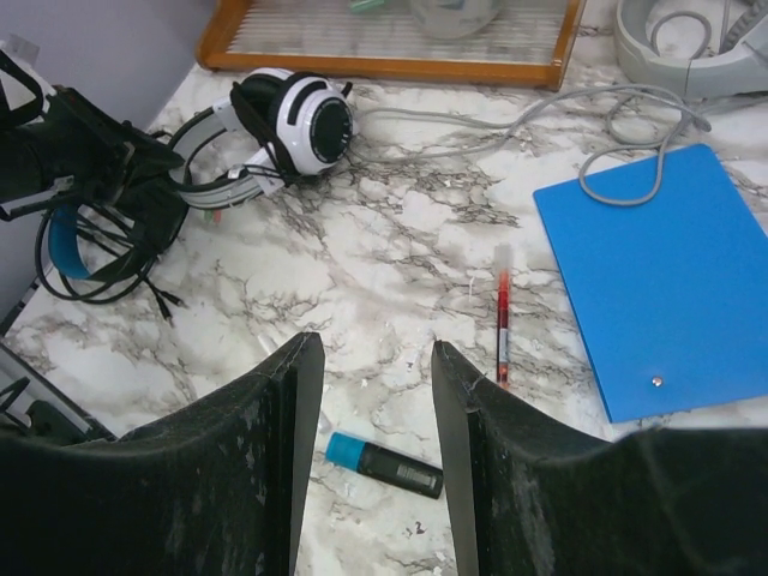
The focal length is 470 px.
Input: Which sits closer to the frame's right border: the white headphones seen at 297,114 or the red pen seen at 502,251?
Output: the red pen
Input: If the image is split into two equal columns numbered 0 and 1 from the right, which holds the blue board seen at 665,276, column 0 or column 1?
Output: column 0
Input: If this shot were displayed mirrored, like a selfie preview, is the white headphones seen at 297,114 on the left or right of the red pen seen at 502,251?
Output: right
